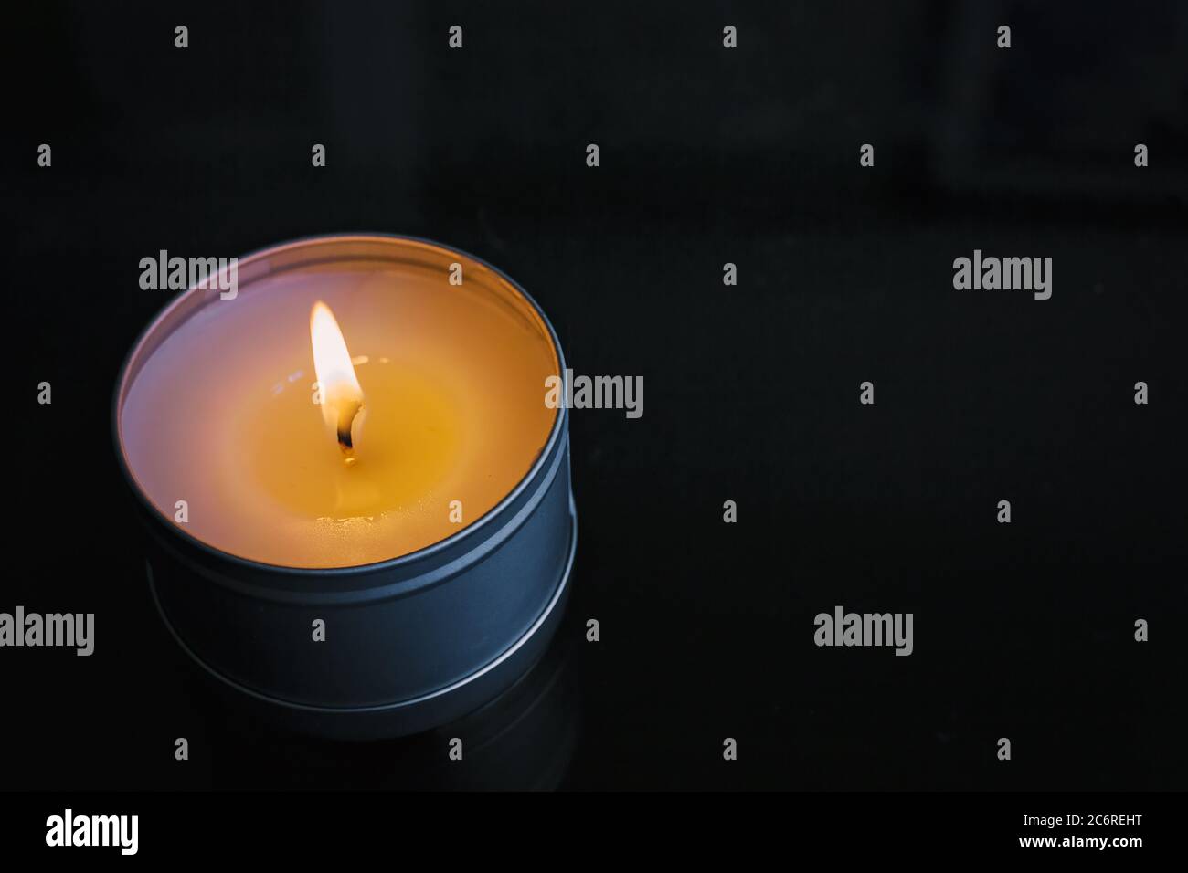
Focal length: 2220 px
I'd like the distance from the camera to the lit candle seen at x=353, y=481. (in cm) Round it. 39 cm.
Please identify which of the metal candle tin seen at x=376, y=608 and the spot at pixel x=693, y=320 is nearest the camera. The metal candle tin seen at x=376, y=608.
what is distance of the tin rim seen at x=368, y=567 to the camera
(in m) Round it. 0.34 m.
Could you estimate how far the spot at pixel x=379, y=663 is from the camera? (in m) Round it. 0.36 m.
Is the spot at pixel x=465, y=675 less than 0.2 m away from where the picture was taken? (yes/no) No.
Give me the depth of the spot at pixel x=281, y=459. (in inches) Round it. 16 in.
